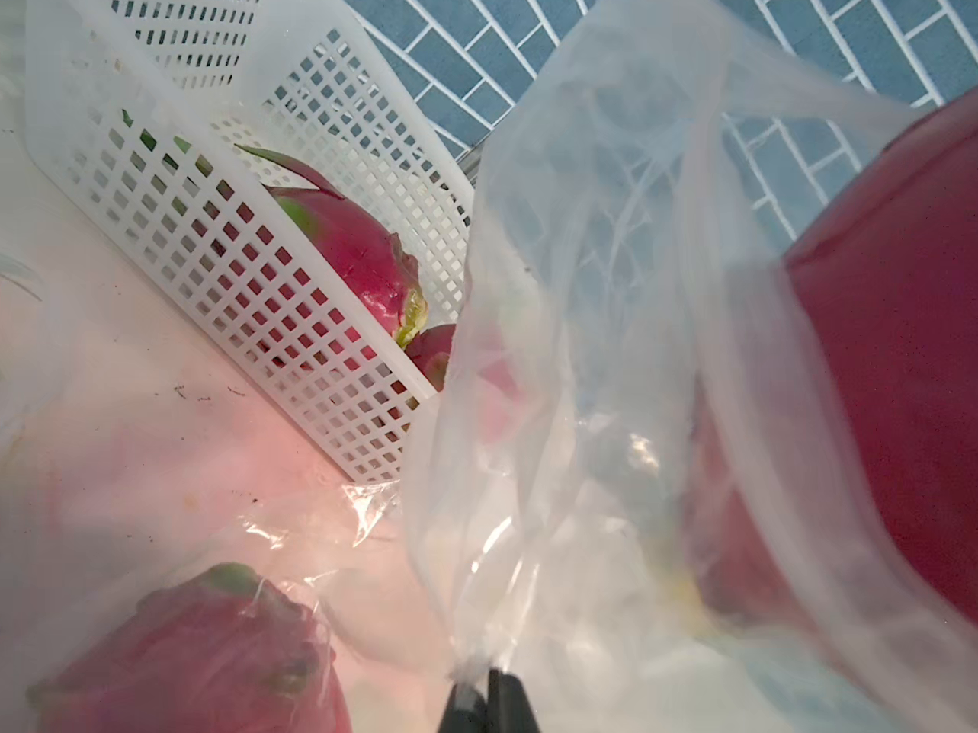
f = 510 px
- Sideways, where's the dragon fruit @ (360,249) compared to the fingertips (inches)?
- Left by 2.5 inches.
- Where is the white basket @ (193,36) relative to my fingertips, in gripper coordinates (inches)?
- Left by 6.9 inches, up by 5.1 inches, forward by 12.0 inches.
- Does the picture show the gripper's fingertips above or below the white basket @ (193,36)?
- Below.
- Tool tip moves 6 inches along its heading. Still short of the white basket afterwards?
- Yes.
